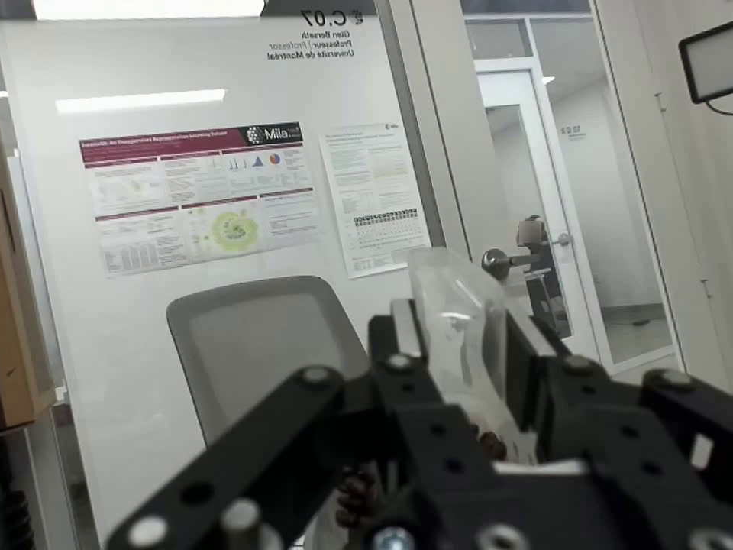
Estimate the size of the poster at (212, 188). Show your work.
Actual span ≈ 80.0 cm
Edges: (93, 209), (308, 172)
Span in pixels = √((308 − 93)² + (209 − 172)²) = 218 px
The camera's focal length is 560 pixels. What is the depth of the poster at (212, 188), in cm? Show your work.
Depth = focal length × actual span / span in pixels = 560 × 80.0 / 218 = 205.5 cm
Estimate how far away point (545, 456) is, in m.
0.131
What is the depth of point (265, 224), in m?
2.172
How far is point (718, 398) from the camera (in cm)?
11.7
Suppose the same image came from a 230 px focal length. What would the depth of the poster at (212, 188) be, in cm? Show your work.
Depth = focal length × actual span / span in pixels = 230 × 80.0 / 218 = 84.4 cm
